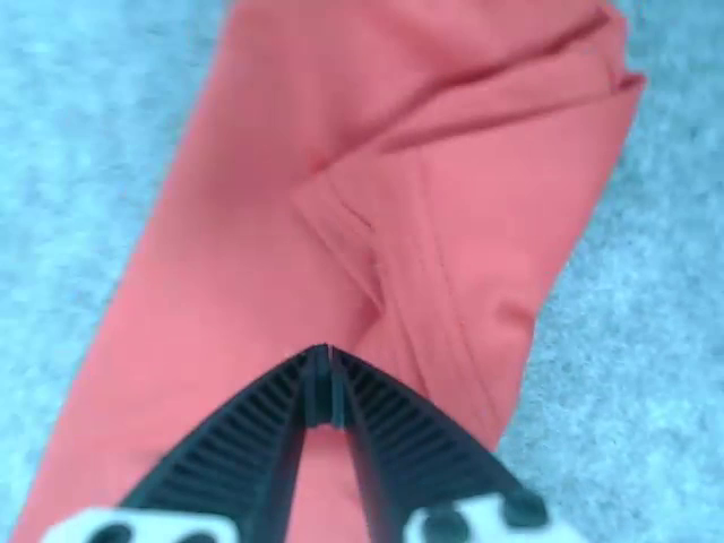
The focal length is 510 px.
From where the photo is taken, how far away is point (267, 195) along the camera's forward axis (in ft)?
0.600

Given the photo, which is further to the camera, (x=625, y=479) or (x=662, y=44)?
(x=625, y=479)

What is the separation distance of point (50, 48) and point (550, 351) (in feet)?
0.730

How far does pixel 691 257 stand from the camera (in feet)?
0.550

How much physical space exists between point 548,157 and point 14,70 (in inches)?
8.16

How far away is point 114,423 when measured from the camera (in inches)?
8.60

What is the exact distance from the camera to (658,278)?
0.171 m

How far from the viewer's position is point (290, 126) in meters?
0.173

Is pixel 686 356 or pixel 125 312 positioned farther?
pixel 125 312

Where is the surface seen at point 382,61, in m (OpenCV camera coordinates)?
(0.007, -0.064, 0.155)

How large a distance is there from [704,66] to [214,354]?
198 millimetres

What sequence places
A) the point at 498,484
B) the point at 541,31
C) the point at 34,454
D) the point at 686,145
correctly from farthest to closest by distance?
1. the point at 34,454
2. the point at 686,145
3. the point at 541,31
4. the point at 498,484

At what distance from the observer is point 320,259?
0.603 ft

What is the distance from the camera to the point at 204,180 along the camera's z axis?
187mm

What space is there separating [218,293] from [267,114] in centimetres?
7.1

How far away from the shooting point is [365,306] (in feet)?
0.598

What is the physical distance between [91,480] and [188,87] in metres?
0.173

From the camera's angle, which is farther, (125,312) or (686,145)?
(125,312)

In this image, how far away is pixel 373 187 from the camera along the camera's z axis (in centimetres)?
16.4

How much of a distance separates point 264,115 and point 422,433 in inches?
4.79

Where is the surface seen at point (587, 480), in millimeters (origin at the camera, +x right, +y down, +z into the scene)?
(82, 75, 185)

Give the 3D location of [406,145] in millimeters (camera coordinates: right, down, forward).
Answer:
(14, -40, 159)

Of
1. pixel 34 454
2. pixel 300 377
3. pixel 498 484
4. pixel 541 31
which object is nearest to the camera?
pixel 498 484
